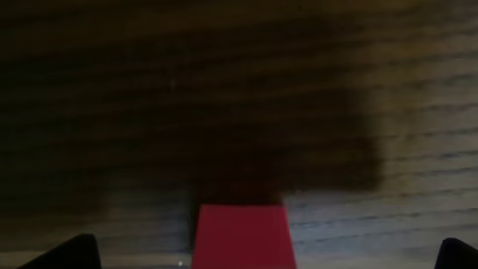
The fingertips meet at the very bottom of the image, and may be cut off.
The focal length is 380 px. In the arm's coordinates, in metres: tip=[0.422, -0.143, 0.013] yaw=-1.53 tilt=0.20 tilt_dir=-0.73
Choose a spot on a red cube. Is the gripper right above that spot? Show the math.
Red cube: pixel (243, 266)
Going straight down, the gripper lands at: (263, 260)
Error right in the picture ≈ -0.006 m
Error up in the picture ≈ 0.002 m
Picture right, in the arm's axes = (cos(yaw), sin(yaw)) = (cos(-1.53), sin(-1.53)) = (0.041, -0.999)
Picture up, in the arm's axes = (-sin(yaw), cos(yaw)) = (0.999, 0.041)
Move = error right × picture right + error up × picture up = -0.006 × (0.041, -0.999) + 0.002 × (0.999, 0.041) = (0.002, 0.006) m
Target = tip + move = (0.422, -0.143) + (0.002, 0.006) = (0.424, -0.137) m
Length of the move = √(0.002² + 0.006²) = 0.006 m
Lined up (within 0.02 m)? 0.006 < 0.02, so yes
